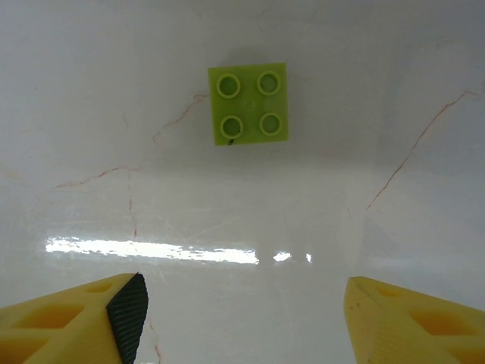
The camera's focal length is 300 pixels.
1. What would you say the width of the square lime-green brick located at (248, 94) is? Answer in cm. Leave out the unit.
3.1
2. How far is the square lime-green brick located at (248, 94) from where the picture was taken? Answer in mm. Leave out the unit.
121
